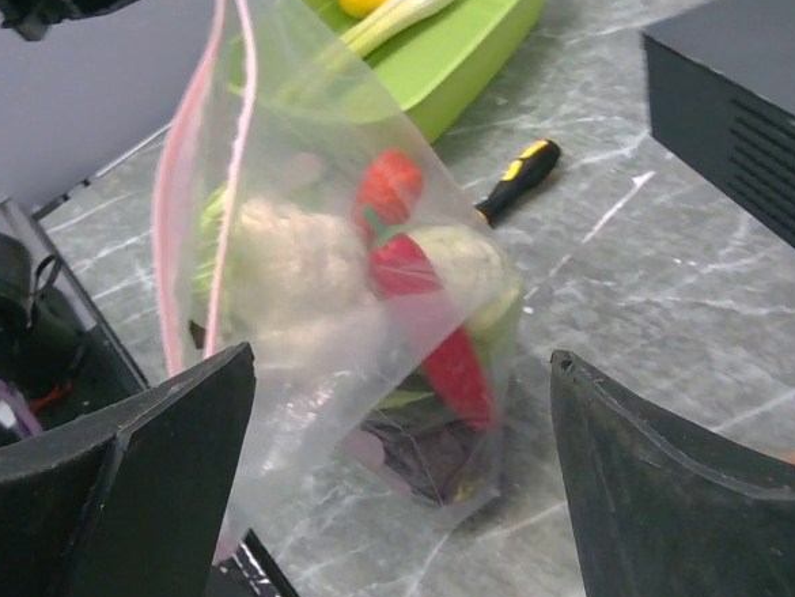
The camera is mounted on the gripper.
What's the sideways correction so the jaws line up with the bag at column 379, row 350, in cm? Left by 1.2 cm.
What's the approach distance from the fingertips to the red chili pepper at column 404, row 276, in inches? 3.9 in.
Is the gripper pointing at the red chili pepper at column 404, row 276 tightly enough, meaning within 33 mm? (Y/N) N.
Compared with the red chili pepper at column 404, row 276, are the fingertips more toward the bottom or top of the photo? Bottom.
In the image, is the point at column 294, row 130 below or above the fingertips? Above.
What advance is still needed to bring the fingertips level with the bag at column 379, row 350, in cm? 6.1 cm.
